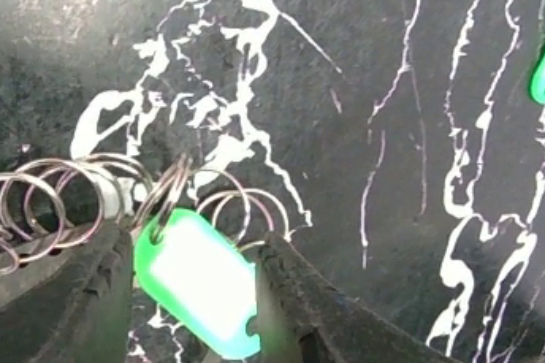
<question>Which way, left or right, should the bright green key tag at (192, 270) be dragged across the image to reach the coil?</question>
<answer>left</answer>
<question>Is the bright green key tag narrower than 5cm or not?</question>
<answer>yes</answer>
